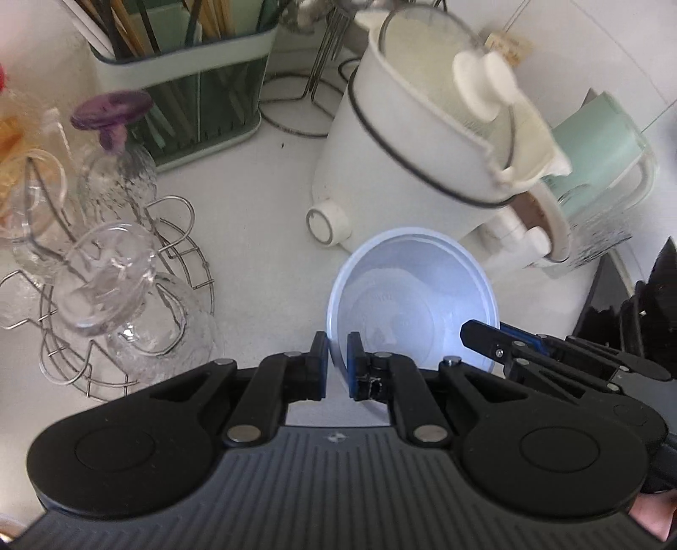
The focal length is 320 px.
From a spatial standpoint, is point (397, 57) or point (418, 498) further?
point (397, 57)

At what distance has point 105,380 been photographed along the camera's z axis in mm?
188

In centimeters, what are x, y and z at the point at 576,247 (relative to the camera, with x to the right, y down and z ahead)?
(34.8, -2.6, 36.7)

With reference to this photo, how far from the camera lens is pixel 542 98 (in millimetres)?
583

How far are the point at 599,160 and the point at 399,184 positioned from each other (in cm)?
41.9

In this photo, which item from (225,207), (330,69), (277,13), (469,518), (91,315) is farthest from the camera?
(330,69)

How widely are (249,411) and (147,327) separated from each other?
4.22 inches

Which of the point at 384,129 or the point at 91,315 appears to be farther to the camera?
the point at 384,129

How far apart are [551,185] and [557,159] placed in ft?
1.00

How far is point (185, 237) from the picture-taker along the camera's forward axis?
25.9cm

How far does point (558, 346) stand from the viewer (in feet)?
0.52

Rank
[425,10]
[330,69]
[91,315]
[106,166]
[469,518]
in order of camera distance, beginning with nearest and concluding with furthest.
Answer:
[469,518]
[91,315]
[106,166]
[425,10]
[330,69]

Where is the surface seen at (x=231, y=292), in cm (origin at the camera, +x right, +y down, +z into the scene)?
(-8.9, 2.3, 25.7)

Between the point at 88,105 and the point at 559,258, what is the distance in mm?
496

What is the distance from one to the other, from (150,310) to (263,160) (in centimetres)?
22.9

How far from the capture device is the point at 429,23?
0.18 metres

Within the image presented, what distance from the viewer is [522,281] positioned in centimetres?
38.5

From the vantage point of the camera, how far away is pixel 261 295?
0.867ft

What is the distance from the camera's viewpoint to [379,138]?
0.20 meters

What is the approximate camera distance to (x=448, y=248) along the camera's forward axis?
0.624 feet

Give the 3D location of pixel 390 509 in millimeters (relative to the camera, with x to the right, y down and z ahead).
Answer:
(9, 39, 39)

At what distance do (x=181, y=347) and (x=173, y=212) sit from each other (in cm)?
16.4

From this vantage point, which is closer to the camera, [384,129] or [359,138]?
[384,129]
